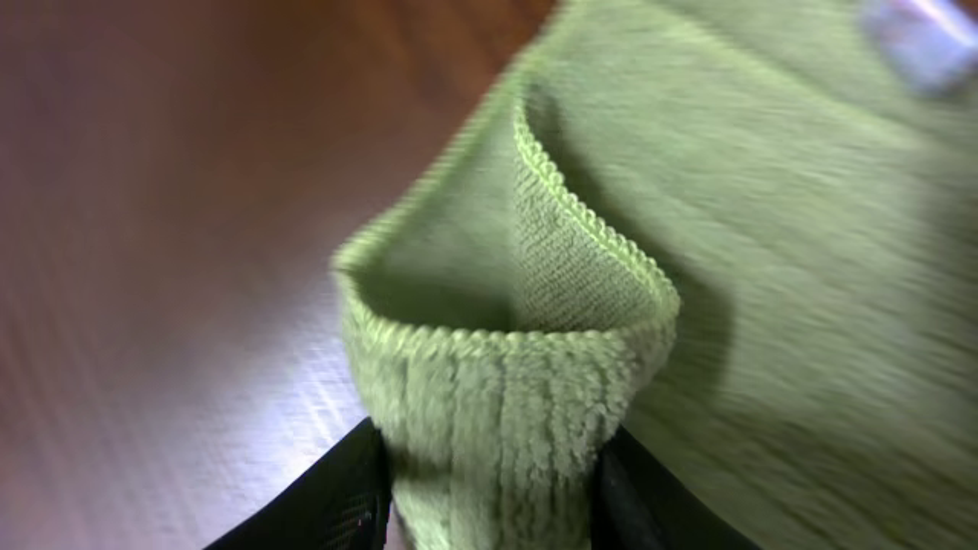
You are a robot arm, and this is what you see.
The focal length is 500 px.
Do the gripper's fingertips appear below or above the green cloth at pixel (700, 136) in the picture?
below
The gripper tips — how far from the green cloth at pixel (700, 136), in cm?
8.9 cm
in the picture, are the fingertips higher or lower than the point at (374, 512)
higher
